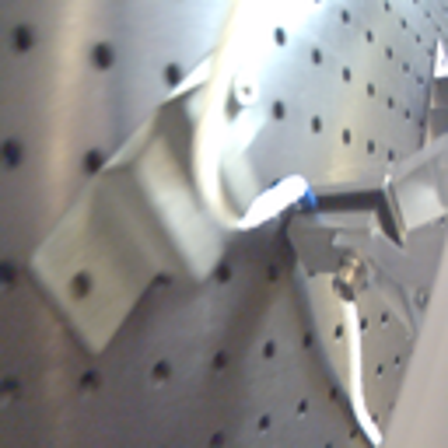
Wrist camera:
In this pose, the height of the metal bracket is 1.1 in.
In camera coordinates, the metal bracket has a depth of 3.7 in.
